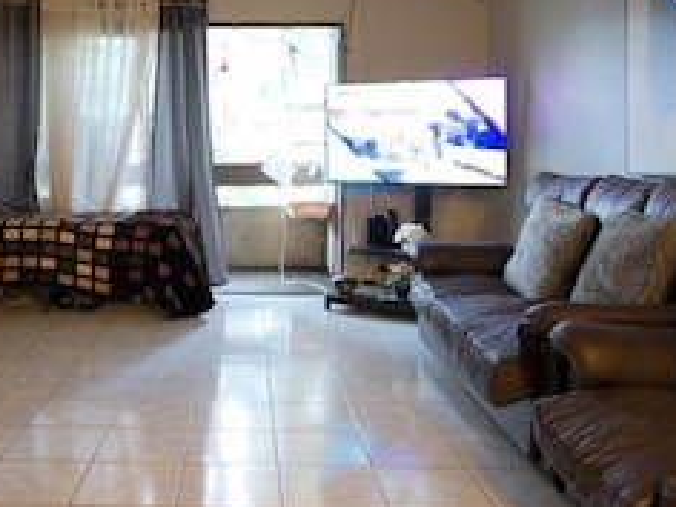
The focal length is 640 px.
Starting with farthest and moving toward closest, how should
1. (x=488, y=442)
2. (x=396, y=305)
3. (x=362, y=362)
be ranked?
(x=396, y=305) > (x=362, y=362) > (x=488, y=442)

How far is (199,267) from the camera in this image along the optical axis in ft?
13.3

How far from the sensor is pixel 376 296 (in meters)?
4.24

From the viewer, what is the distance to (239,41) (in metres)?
5.34

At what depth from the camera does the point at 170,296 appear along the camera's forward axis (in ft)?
13.0

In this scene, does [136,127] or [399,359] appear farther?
[136,127]

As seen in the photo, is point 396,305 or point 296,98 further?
point 296,98

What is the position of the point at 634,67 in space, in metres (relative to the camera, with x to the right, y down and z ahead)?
(1.28, -0.87, 3.06)

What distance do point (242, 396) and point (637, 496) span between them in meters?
1.66

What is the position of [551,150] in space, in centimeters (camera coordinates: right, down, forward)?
(122, -67, 408)

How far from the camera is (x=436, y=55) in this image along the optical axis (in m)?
4.87

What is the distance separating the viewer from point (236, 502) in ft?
6.65

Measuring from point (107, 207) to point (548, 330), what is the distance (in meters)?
3.42

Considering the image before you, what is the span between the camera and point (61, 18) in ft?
14.2

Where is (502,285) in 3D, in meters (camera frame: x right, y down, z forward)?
(0.72, 0.11, 3.27)

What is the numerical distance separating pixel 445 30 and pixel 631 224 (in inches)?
110

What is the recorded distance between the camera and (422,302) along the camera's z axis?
314cm

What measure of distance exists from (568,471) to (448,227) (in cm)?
332

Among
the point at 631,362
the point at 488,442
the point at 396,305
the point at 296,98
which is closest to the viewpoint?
the point at 631,362

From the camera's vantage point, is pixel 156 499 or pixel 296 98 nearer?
pixel 156 499

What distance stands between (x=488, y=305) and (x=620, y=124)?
4.00 feet

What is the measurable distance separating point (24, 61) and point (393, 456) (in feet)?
12.3

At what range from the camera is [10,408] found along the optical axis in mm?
2535
